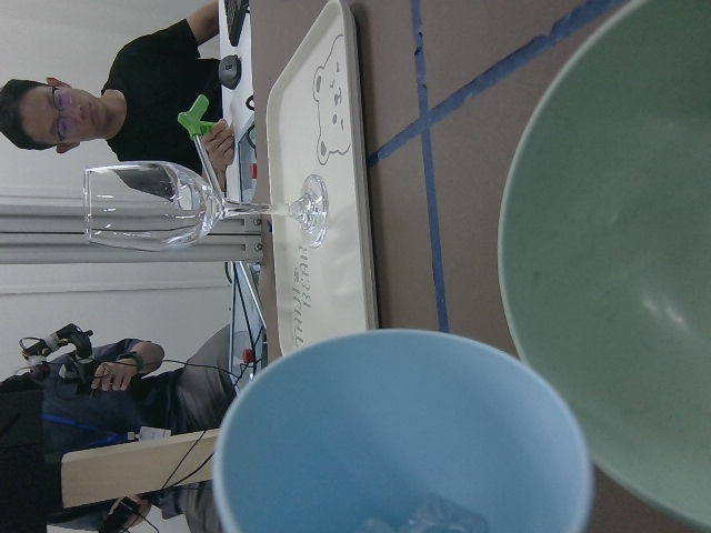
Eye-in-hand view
I'd like the distance from the camera to the spot at pixel x=346, y=214. Use cm. Digits only. Answer: 43.6
distance from camera to the spot at pixel x=377, y=103 (cm)? Digits only. Answer: 38.6
distance from the spot at pixel x=451, y=68 to the spot at pixel x=531, y=378 (cm)? Digits only. Answer: 20.9
the camera and the spot at pixel x=531, y=378 less than 40 cm apart? True or false? Answer: true
Which of the spot at pixel x=38, y=464 and the spot at pixel x=398, y=278 is the camera farther from? Answer: spot at pixel x=38, y=464
Quick one: depth of the spot at pixel x=642, y=234 (cm)? Digits only. Answer: 18.1
Give an estimate of the distance between the spot at pixel x=38, y=464 and the spot at pixel x=377, y=103. Use cm. Digits only. Answer: 107.1
What is the depth value of the spot at pixel x=451, y=68 (cm)? Digits only. Answer: 30.4
